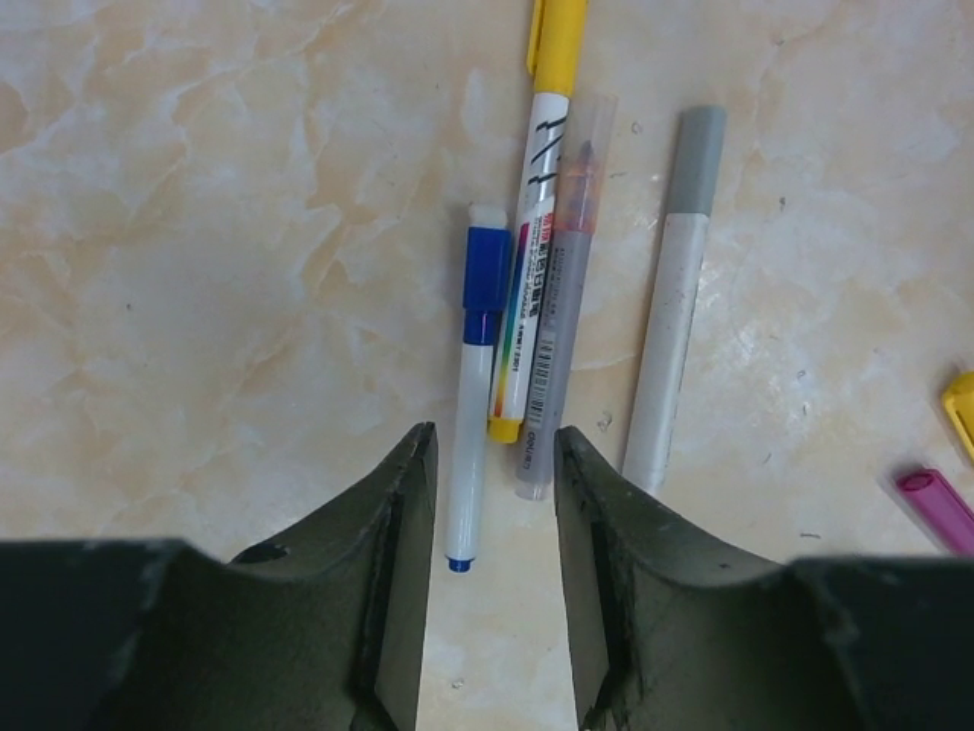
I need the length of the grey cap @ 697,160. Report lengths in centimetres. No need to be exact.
3 cm
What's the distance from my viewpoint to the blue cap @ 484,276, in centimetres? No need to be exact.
17 cm
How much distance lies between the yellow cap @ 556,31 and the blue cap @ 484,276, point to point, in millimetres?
69 mm
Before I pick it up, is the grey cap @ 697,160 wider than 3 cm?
no
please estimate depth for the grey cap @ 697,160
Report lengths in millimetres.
169 mm
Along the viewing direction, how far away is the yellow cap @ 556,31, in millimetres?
161 mm
